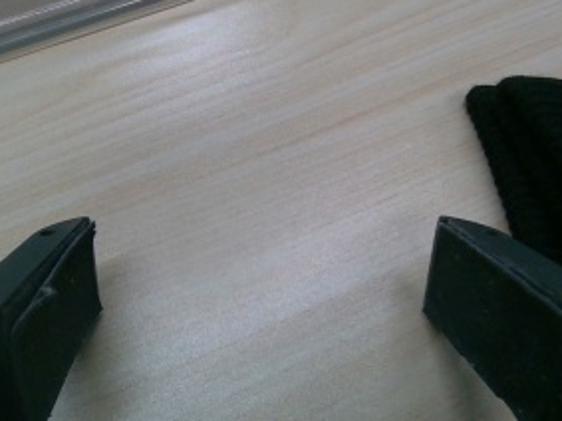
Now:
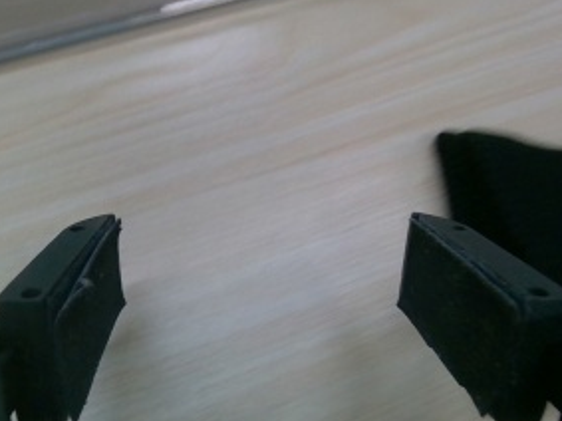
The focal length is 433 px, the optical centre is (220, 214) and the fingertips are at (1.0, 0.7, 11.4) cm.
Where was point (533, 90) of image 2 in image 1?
out of view
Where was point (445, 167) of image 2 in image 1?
[479, 128]
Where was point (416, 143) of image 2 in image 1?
[447, 103]
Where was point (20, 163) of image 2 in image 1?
[9, 159]
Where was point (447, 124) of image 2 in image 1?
[480, 80]
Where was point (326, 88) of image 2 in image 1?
[339, 55]
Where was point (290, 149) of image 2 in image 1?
[307, 121]
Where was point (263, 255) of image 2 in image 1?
[286, 237]
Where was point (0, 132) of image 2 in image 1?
out of view
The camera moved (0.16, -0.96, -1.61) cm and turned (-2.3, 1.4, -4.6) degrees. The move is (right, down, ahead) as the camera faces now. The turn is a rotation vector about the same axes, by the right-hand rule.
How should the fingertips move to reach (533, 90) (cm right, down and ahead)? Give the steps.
Match in image 1: out of view, so can't triangulate
Estimated depth ≈ 16.7 cm
Right of the camera ≈ 12.2 cm
Down from the camera ≈ -4.9 cm
From the fingertips = (right, down, depth) - fingertips = (12.2, -4.9, 16.7) - (1.0, 0.7, 11.4) = (11.2, -5.6, 5.3) cm
Between the fingers? no
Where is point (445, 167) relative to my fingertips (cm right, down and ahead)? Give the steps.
Match in image 1: (479, 128)
Lens distortion: small
Corrected for the turn = (479, 128) rotated by (2.3, -1.4, 4.6) degrees = (473, 132)
Parallax in y = 132 - 167 = -35 px
Pixels from centre = 132 - 214 = -82 px
Depth = (focal length × move down - pixels from centre × move ahead) / parallax = (433 × (-0.96) - (-82) × (-1.61)) / (-35) = (-415.68 - 132.02) / (-35) = -547.7 / (-35) = 15.6 cm
Right of the camera = (x - centre x) × depth / focal length = (445 - 220) × 15.6 / 433 = 8.1 cm
Down from the camera = (y - centre y) × depth / focal length = (167 - 214) × 15.6 / 433 = -1.7 cm
From the fingertips = (right, down, depth) - fingertips = (8.1, -1.7, 15.6) - (1.0, 0.7, 11.4) = (7.1, -2.4, 4.2) cm
Between the fingers? no
